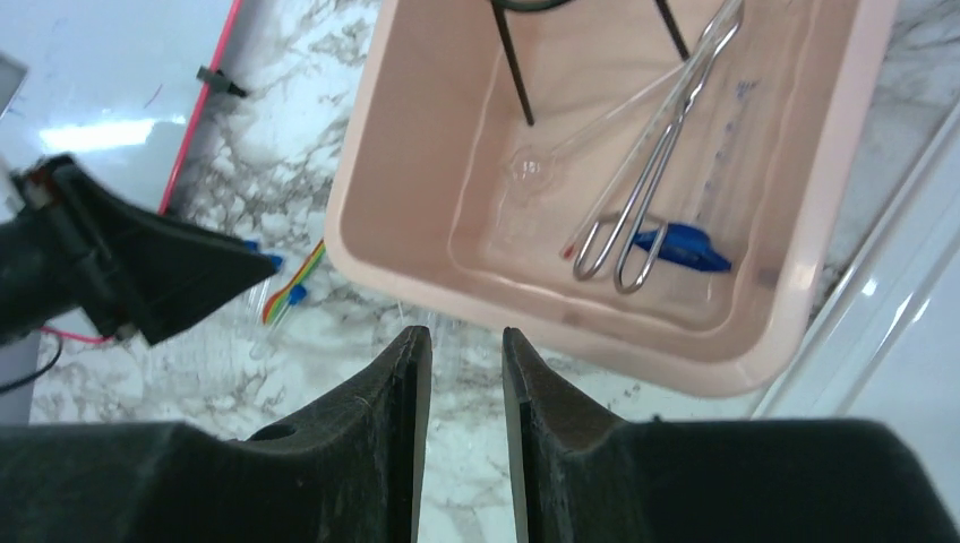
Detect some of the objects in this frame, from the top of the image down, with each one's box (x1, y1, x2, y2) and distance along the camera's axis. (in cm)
- metal tongs: [573, 0, 744, 294]; 30.5 cm
- white board: [0, 0, 241, 210]; 45.5 cm
- blue plastic object: [633, 223, 732, 273]; 26.7 cm
- glass stirring rod: [250, 284, 308, 360]; 45.5 cm

